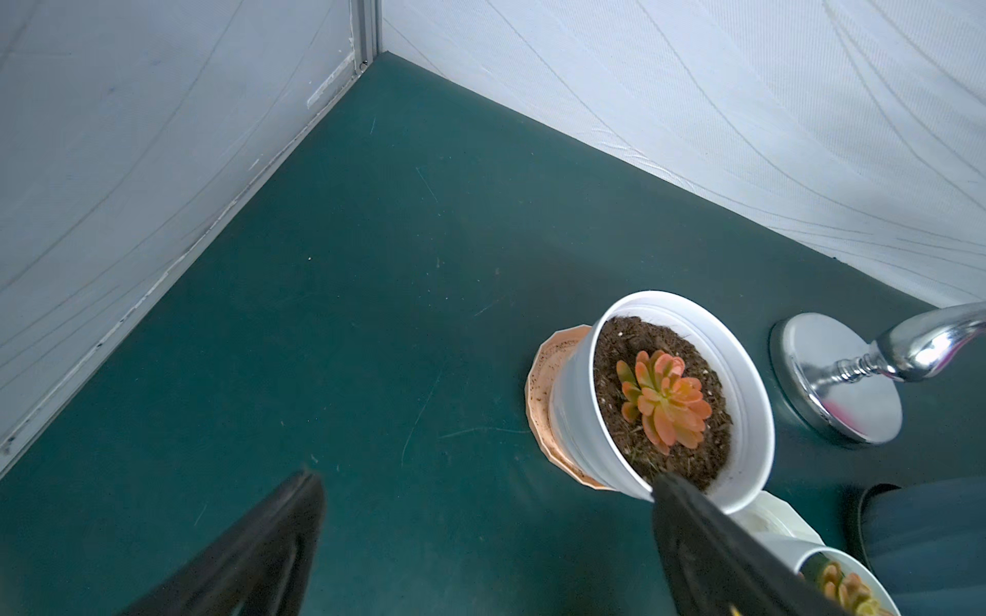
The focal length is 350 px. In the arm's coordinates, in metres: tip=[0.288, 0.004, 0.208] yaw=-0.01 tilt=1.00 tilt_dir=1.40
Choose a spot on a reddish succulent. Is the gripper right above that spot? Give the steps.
Reddish succulent: pixel (662, 394)
Where the gripper would land: (426, 501)
Offset right in the image ≈ 0.132 m
Offset up in the image ≈ 0.054 m
Image right, in the arm's axes = (cos(yaw), sin(yaw)) = (cos(-0.01), sin(-0.01)) = (1.000, -0.010)
Image up, in the arm's axes = (-sin(yaw), cos(yaw)) = (0.010, 1.000)
Move = offset right × image right + offset up × image up = 0.132 × (1.000, -0.010) + 0.054 × (0.010, 1.000) = (0.133, 0.053) m
Target = tip + move = (0.288, 0.004) + (0.133, 0.053) = (0.421, 0.057) m
Length of the move = √(0.133² + 0.053²) = 0.143 m
Lined up (within 0.02 m)? 0.143 ≥ 0.02, so no
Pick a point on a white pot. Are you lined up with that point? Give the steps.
White pot: pixel (580, 430)
Where the gripper would land: (426, 501)
Offset right in the image ≈ 0.085 m
Offset up in the image ≈ 0.036 m
Image right, in the arm's axes = (cos(yaw), sin(yaw)) = (cos(-0.01), sin(-0.01)) = (1.000, -0.010)
Image up, in the arm's axes = (-sin(yaw), cos(yaw)) = (0.010, 1.000)
Move = offset right × image right + offset up × image up = 0.085 × (1.000, -0.010) + 0.036 × (0.010, 1.000) = (0.085, 0.035) m
Target = tip + move = (0.288, 0.004) + (0.085, 0.035) = (0.373, 0.039) m
Length of the move = √(0.085² + 0.035²) = 0.092 m
Lined up (within 0.02 m)? 0.092 ≥ 0.02, so no
